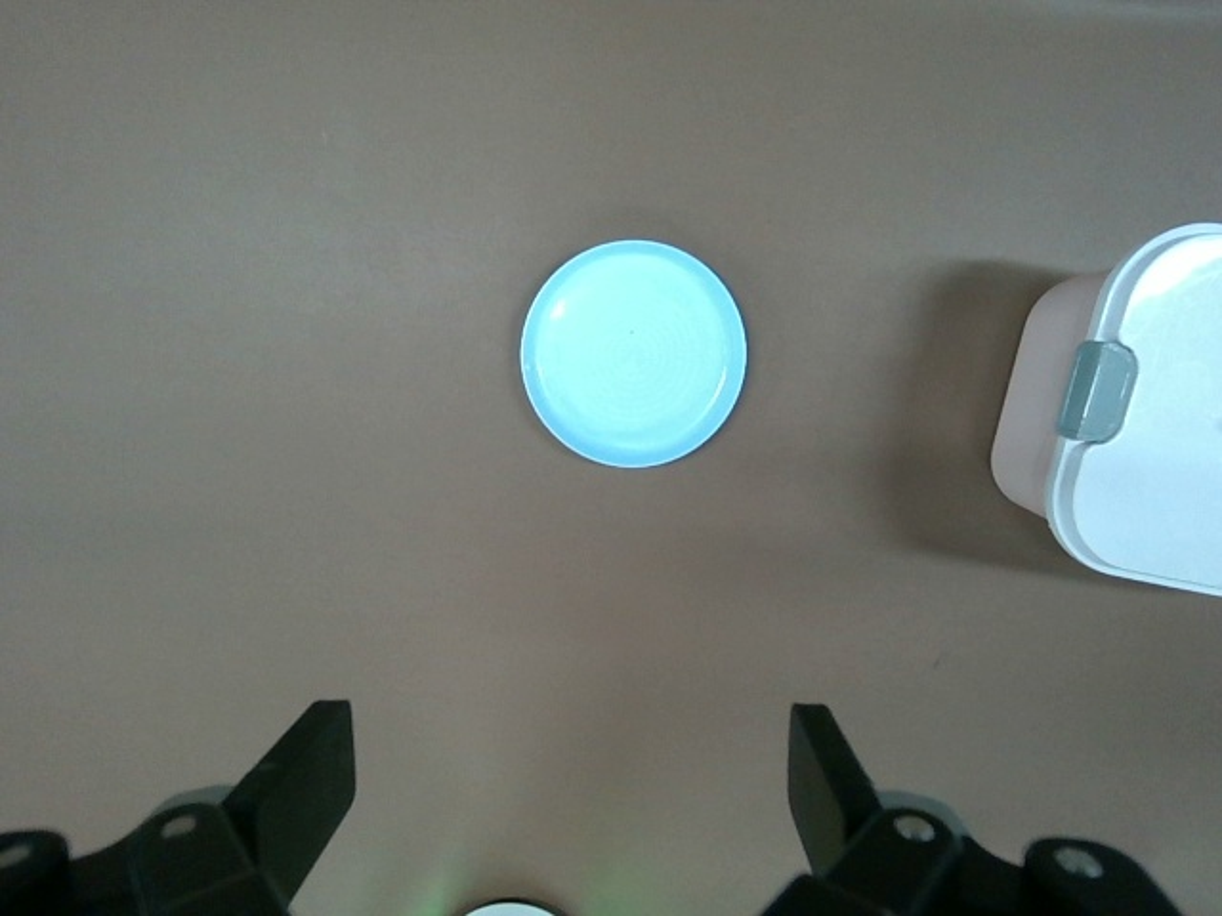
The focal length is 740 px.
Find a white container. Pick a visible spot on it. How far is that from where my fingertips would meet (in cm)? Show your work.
Where the fingertips would meet: pixel (570, 745), depth ≈ 16.4 cm
White container: pixel (1110, 430), depth ≈ 48.4 cm
Ahead = object depth − fingertip depth = 48.4 − 16.4 = 32.0 cm
Right of the fingertips ≈ 33.6 cm
Down from the fingertips ≈ -8.6 cm
Total distance = √(ahead² + right² + down²) = √(32.0² + 33.6² + (-8.6)²) = 47.2 cm
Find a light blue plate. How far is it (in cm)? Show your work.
Location: (634, 342)
Edges: (633, 241), (633, 466)
Apparent span = 466 − 241 = 225 px
Real span ≈ 18.5 cm
Distance from the camera = focal length × real span ÷ apparent span = 740 × 18.5 ÷ 225 = 60.8 cm
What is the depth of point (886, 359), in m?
0.630
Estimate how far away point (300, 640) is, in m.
0.666
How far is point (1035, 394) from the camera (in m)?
0.569
